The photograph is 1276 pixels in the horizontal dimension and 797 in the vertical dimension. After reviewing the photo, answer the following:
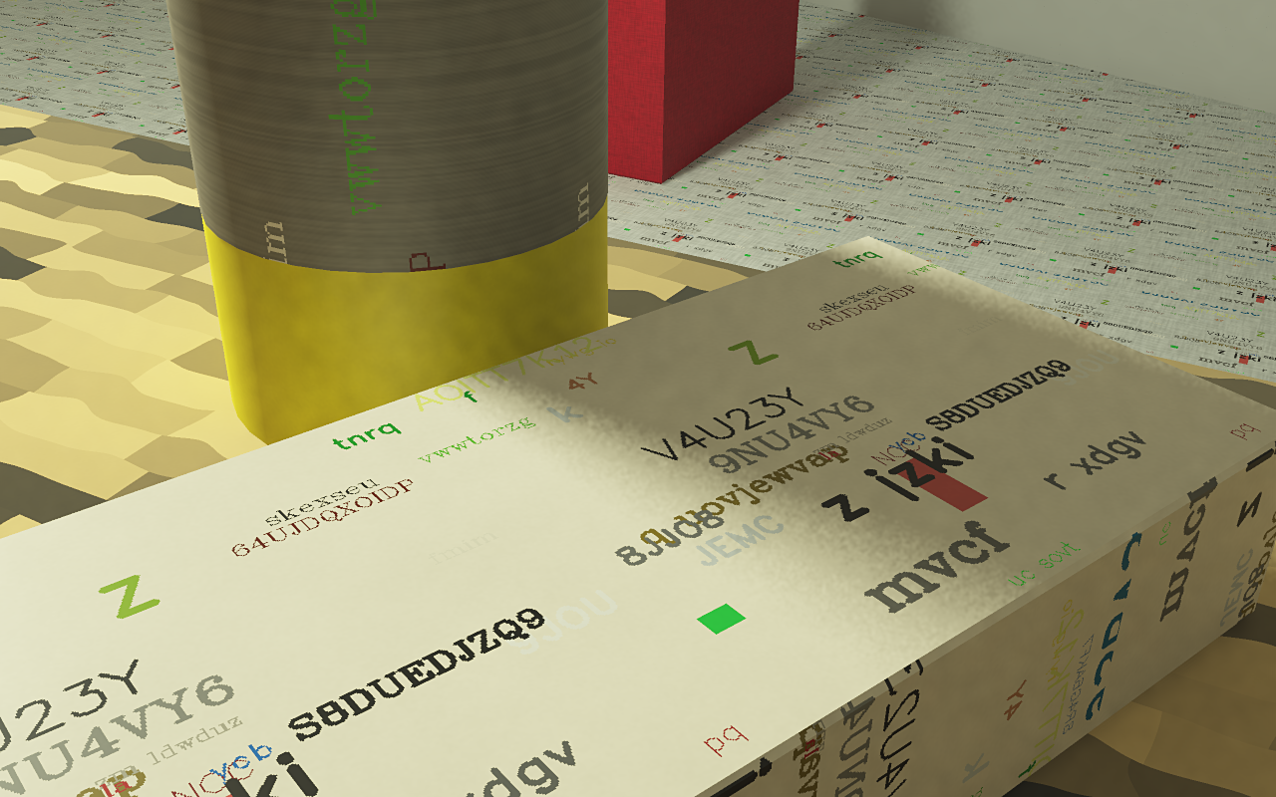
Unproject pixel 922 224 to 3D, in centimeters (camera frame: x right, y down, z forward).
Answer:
(43.2, -26.4, 204.2)

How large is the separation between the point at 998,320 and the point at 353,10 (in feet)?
0.371

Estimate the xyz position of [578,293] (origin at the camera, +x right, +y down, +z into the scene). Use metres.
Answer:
(-0.011, -0.019, 0.247)

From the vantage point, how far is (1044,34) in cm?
281.1

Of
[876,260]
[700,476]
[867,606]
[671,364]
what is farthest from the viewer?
[876,260]

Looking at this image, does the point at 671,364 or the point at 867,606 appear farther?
the point at 671,364

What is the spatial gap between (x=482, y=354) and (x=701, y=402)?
54 mm

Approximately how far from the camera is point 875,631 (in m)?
0.153

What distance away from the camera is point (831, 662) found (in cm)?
14.8

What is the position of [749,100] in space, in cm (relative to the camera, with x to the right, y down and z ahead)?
(20.0, -53.6, 241.8)

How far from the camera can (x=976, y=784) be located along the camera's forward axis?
17.0 cm

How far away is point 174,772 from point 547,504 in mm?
58

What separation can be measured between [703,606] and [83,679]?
0.224 ft

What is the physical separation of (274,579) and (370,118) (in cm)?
8.3

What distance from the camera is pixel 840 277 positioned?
0.770 ft

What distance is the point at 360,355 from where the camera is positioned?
232 mm

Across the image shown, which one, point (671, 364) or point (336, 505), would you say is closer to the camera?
point (336, 505)

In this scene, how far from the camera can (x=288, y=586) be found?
15.9 cm

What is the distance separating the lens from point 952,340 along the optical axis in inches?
8.45

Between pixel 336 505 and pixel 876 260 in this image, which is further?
pixel 876 260

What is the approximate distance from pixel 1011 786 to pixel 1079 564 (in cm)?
3.4

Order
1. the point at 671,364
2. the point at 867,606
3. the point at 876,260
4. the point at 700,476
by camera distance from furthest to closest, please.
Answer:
the point at 876,260 → the point at 671,364 → the point at 700,476 → the point at 867,606

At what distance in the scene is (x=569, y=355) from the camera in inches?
8.23
